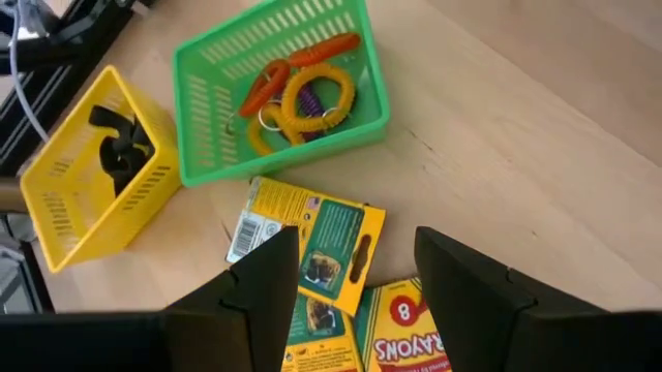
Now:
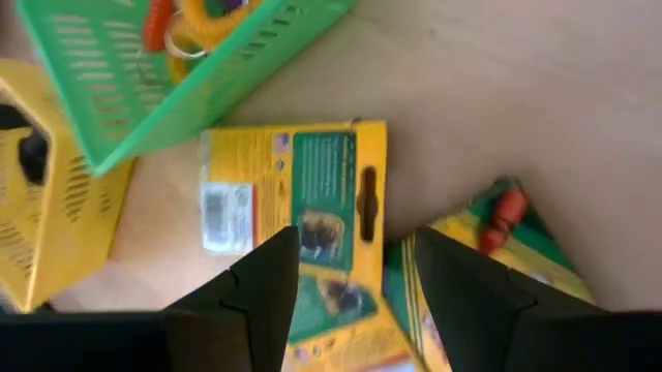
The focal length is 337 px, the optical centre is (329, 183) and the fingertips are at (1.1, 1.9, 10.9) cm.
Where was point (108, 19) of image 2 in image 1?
[217, 84]
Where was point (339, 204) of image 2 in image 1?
[340, 253]
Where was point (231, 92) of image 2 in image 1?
[290, 161]
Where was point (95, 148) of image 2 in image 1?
[189, 167]
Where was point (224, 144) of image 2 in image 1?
[270, 190]
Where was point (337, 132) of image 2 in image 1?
[353, 208]
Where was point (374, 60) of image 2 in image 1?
[387, 172]
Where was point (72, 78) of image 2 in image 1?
[190, 117]
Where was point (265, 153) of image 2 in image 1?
[299, 206]
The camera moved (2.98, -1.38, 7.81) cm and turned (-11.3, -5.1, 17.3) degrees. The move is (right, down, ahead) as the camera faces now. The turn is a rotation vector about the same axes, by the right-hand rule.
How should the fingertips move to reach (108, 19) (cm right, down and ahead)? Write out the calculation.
Same point in image 1: (217, 84)
Lens distortion: small
With the camera's turn undone = (217, 84) rotated by (11.3, 5.1, -17.3) degrees = (207, 48)
Shift in x = 207 - 108 = 99 px
Pixels from centre = 207 - 329 = -122 px
Depth = (focal length * move right - pixels from centre * move ahead) / shift = (337 * 2.98 - (-122) * 7.81) / 99 = (1004.26 - (-952.82)) / 99 = 1957.08 / 99 = 19.8 cm
Right of the camera ≈ -13.2 cm
Down from the camera ≈ -9.7 cm
From the fingertips = (right, down, depth) - fingertips = (-13.2, -9.7, 19.8) - (1.1, 1.9, 10.9) = (-14.3, -11.6, 8.9) cm
Between the fingers? no
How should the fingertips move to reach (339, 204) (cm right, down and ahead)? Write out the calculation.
Same point in image 1: (340, 253)
Lens distortion: small
With the camera's turn undone = (340, 253) rotated by (11.3, 5.1, -17.3) degrees = (380, 176)
Shift in x = 380 - 339 = 41 px
Pixels from centre = 380 - 329 = 51 px
Depth = (focal length * move right - pixels from centre * move ahead) / shift = (337 * 2.98 - 51 * 7.81) / 41 = (1004.26 - 398.31) / 41 = 605.95 / 41 = 14.8 cm
Right of the camera = (x - centre x) * depth / focal length = (339 - 329) * 14.8 / 337 = 0.4 cm
Down from the camera = (y - centre y) * depth / focal length = (204 - 183) * 14.8 / 337 = 0.9 cm
From the fingertips = (right, down, depth) - fingertips = (0.4, 0.9, 14.8) - (1.1, 1.9, 10.9) = (-0.7, -1.0, 3.9) cm
Between the fingers? no
